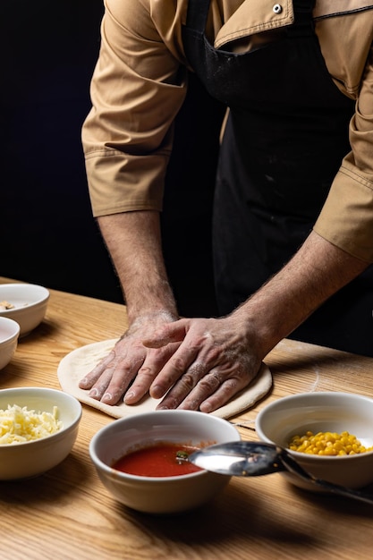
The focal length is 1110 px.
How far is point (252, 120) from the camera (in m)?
1.705
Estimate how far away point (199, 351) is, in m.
1.385
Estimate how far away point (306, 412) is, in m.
1.225
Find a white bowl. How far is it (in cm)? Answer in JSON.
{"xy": [148, 435], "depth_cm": 118.5}
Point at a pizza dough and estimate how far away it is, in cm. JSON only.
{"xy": [147, 403], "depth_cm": 135.9}
